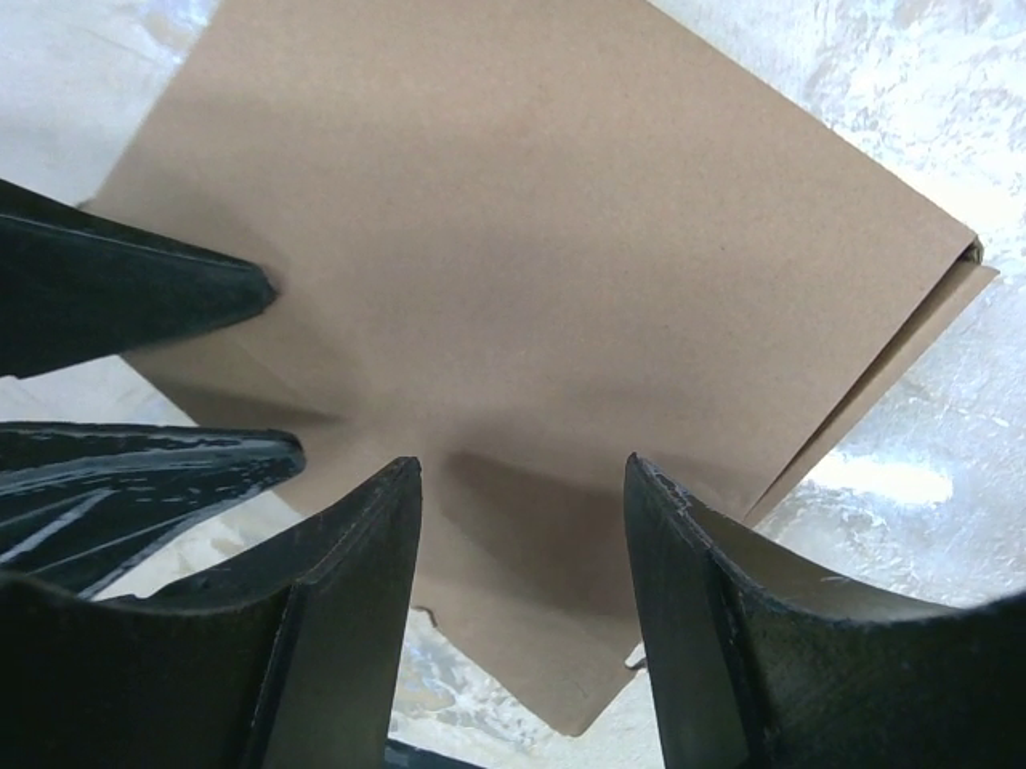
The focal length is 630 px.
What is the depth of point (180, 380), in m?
0.175
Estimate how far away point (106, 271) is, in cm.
13.8
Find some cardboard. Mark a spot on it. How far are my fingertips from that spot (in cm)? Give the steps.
Where the fingertips would meet: at (519, 470), depth ≈ 14.9 cm
Cardboard: at (561, 247), depth ≈ 15.8 cm
Forward = object depth - fingertip depth = 15.8 - 14.9 = 0.9 cm
Right of the fingertips ≈ 1.0 cm
Down from the fingertips ≈ -5.5 cm
Straight-line distance = √(forward² + right² + down²) = √(0.9² + 1.0² + (-5.5)²) = 5.7 cm
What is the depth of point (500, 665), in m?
0.166
